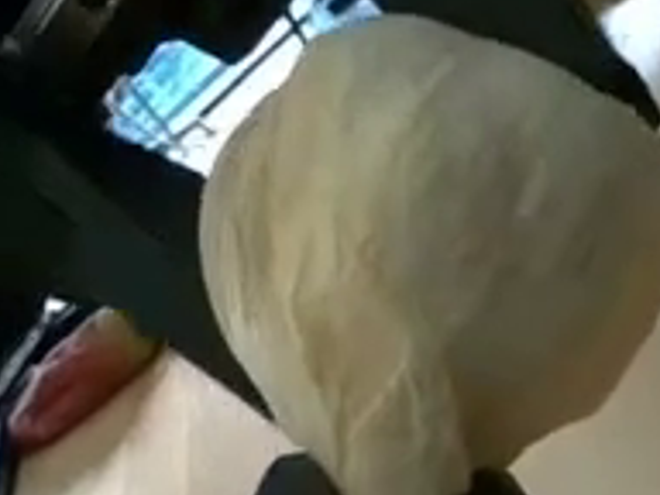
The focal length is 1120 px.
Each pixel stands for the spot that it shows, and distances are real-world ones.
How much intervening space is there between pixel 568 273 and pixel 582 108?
1.4 cm

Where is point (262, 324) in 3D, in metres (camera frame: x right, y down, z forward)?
(-0.006, 0.007, 0.100)

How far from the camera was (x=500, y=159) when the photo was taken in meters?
0.091

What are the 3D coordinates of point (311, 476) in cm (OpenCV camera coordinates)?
(-0.2, 2.0, 9.6)

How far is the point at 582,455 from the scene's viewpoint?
1.168 feet

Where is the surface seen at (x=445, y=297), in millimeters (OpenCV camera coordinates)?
(9, 4, 90)

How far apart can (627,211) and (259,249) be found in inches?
1.25

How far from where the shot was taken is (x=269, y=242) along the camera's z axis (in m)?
0.098

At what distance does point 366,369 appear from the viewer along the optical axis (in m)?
0.092

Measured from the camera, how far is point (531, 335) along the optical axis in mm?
92

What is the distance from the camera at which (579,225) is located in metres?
0.092

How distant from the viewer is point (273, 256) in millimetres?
98

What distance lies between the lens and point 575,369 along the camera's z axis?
9.5cm

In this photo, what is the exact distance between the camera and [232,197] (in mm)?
105
